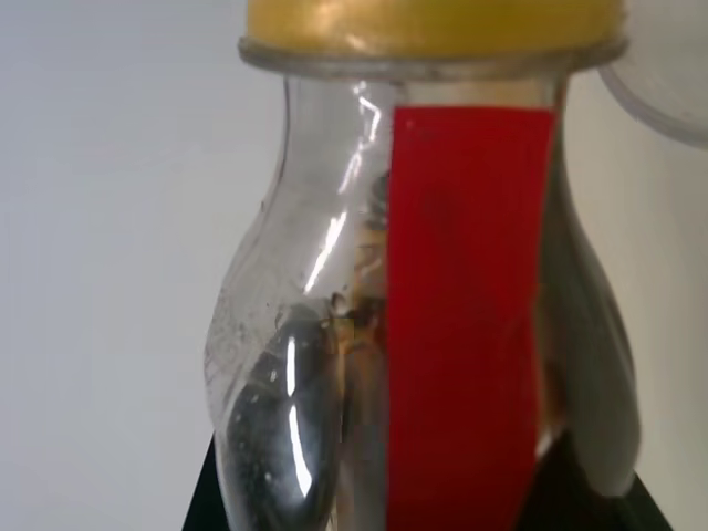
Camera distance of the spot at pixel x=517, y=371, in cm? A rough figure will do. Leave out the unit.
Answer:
10
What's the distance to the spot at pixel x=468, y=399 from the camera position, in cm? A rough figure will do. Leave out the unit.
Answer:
7
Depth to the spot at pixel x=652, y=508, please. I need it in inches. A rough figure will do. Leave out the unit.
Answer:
2
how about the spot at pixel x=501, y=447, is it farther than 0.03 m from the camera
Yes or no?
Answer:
yes
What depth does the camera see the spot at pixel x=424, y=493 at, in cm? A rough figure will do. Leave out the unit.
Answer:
6
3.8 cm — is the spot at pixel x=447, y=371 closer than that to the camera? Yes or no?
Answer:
no
